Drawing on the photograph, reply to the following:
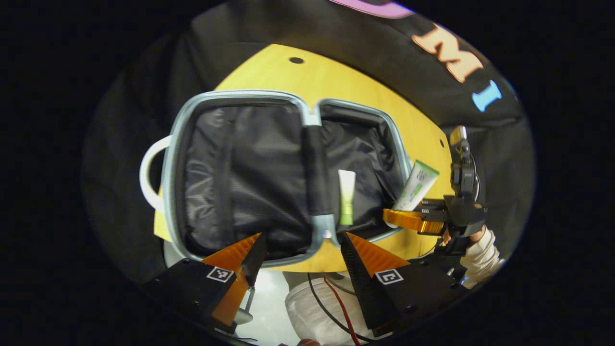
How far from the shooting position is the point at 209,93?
0.651 feet

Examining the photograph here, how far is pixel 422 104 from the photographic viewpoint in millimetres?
516

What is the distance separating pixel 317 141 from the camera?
242 mm

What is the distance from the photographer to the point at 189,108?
190 millimetres

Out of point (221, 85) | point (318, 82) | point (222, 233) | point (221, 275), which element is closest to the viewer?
point (221, 275)

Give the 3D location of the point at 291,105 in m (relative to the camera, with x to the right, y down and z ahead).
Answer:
(-0.029, -0.148, 0.259)

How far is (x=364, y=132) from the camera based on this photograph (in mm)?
368

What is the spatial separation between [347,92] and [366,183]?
331 mm

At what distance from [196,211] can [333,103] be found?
34.3 cm

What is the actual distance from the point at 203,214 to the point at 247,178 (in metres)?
0.099

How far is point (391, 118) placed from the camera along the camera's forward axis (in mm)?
329

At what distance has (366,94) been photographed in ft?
1.458

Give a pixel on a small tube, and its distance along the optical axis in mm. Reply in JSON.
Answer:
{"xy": [346, 196], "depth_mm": 311}

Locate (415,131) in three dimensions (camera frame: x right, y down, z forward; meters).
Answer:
(0.459, -0.208, 0.508)

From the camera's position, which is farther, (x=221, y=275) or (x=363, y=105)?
(x=363, y=105)

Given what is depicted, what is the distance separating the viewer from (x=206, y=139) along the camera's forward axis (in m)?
0.217

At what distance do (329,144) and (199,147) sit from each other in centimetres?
26.0
